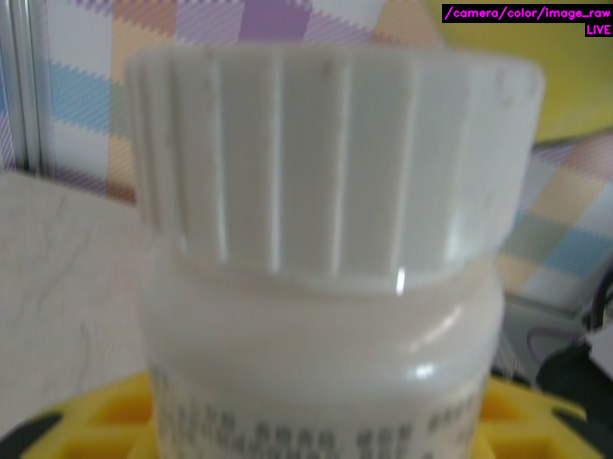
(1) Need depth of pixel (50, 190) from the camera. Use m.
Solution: 0.562
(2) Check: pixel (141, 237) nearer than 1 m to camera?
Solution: yes
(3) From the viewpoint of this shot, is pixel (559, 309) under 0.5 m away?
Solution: no
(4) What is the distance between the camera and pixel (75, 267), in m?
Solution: 0.459
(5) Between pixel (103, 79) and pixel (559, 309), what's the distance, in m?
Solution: 0.891
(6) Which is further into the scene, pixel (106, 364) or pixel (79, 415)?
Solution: pixel (106, 364)
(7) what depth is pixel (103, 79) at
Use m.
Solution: 0.564
